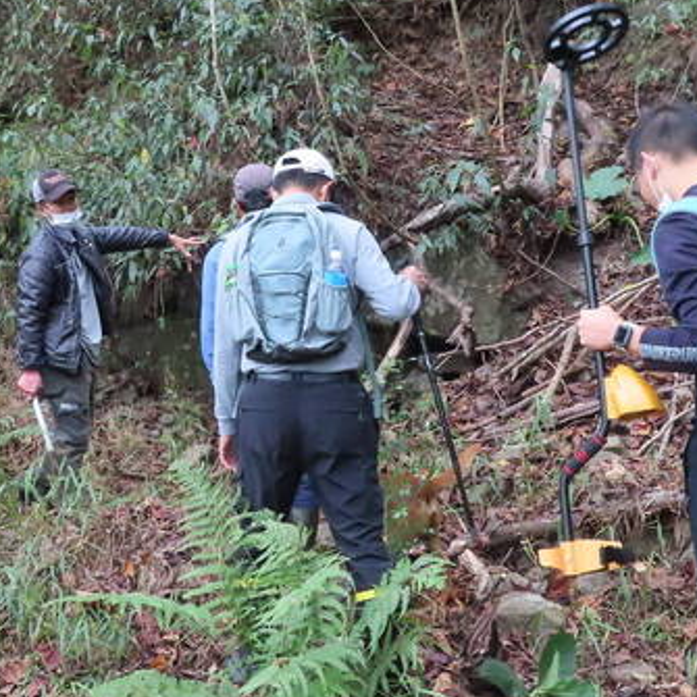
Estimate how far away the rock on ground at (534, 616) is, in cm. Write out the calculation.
Edge pixels: (493, 609), (566, 618)
Actual size: about 30.7 cm
Size in pixels = sqrt((566 - 493)^2 + (618 - 609)^2) = 74 px
Focal length: about 950 px
Depth = focal length * actual size / size in pixels = 950 * 30.7 / 74 = 394.1 cm
